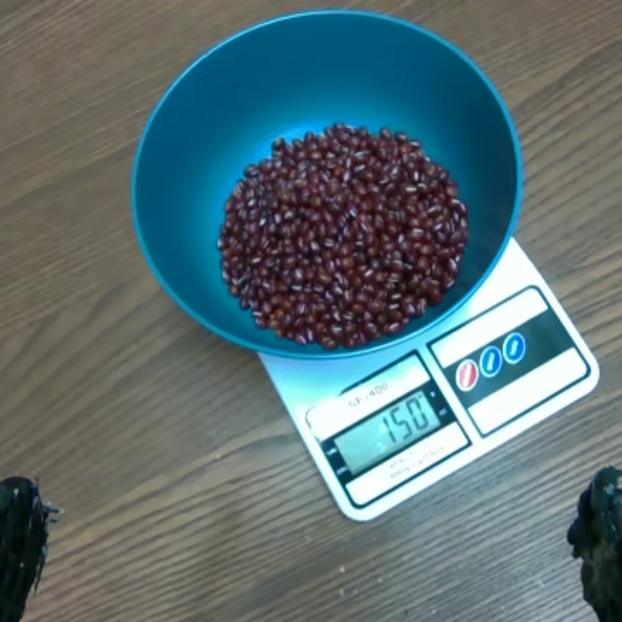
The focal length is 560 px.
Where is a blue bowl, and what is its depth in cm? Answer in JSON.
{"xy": [322, 68], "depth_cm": 28.7}
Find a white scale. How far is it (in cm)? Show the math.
Position in the image: (403, 412)
Edge pixels: (305, 443), (560, 309)
Span in the image = sqrt((560 - 305)^2 + (443 - 309)^2) = 288 px
Actual span ≈ 15.1 cm
Distance = focal length * actual span / span in the image = 560 * 15.1 / 288 = 29.4 cm
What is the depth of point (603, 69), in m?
0.360
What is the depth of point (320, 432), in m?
0.289
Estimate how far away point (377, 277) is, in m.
0.268
